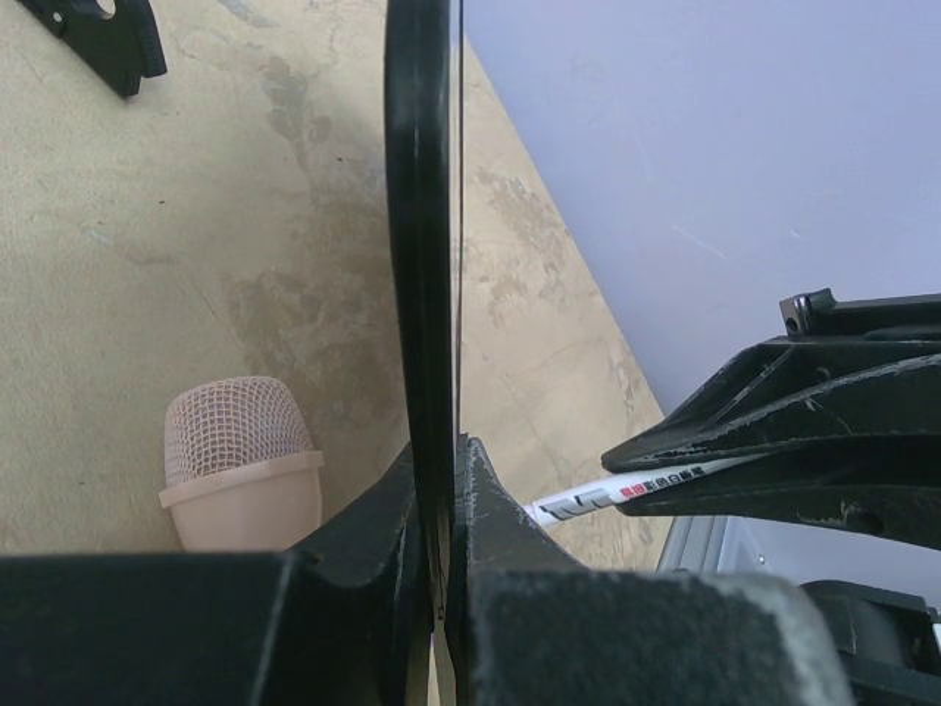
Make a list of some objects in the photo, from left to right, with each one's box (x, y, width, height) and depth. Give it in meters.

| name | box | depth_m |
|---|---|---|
| black metal bracket | [19, 0, 149, 99] | 0.218 |
| beige mesh basket | [160, 377, 162, 173] | 0.168 |
| black metal bracket | [603, 290, 338, 259] | 0.166 |

